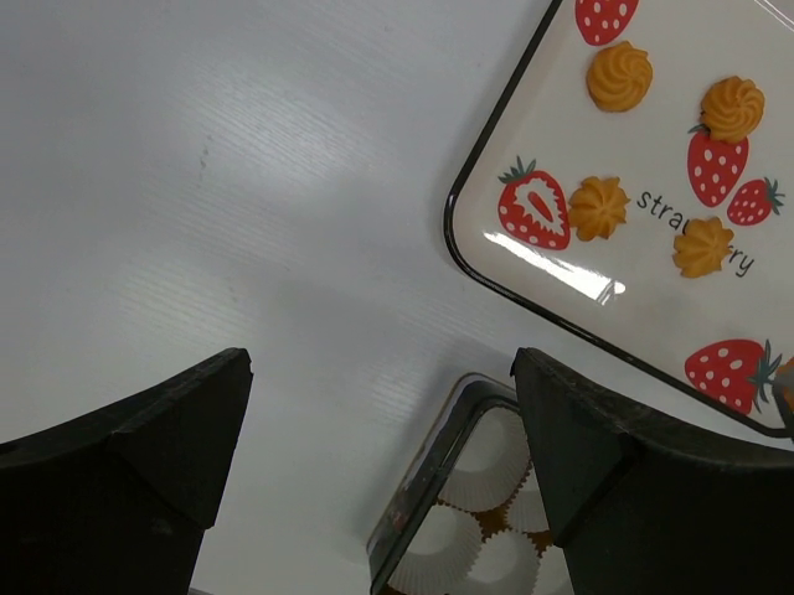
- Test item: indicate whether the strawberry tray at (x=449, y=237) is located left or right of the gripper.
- right
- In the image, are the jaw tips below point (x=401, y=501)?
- no
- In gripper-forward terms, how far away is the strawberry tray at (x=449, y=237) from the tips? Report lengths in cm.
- 14.5cm
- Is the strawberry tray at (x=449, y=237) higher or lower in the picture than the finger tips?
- higher
